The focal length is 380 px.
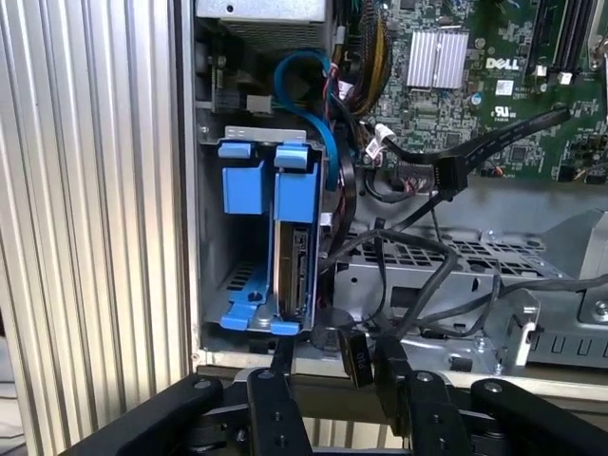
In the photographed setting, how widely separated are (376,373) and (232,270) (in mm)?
184

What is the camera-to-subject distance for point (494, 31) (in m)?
0.297

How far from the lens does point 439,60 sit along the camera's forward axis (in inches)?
11.80

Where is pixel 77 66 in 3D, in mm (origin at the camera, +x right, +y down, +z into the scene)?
(-213, -155, 348)

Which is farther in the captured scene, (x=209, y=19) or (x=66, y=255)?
(x=66, y=255)

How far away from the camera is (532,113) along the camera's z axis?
312 mm

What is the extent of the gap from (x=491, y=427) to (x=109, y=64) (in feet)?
1.305

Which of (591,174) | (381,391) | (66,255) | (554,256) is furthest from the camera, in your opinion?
(66,255)

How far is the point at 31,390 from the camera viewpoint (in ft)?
1.500

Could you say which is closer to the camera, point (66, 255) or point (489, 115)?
point (489, 115)

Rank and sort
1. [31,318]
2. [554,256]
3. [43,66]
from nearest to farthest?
[554,256] → [43,66] → [31,318]

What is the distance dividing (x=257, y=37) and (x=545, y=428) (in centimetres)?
21.7

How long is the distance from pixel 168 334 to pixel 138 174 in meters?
0.180

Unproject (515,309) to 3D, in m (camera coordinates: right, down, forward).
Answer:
(0.133, 0.049, 0.235)

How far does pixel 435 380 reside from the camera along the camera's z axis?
4.36 inches

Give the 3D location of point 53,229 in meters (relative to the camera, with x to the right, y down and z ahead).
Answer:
(-0.269, -0.003, 0.398)

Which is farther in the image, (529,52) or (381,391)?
(529,52)

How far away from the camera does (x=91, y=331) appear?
0.423 metres

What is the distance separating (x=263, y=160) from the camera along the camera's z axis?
8.43 inches

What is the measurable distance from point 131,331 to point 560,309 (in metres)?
0.417

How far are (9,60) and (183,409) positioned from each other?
414mm

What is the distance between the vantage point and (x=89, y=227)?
0.393 m

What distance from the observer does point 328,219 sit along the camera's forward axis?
0.871 feet
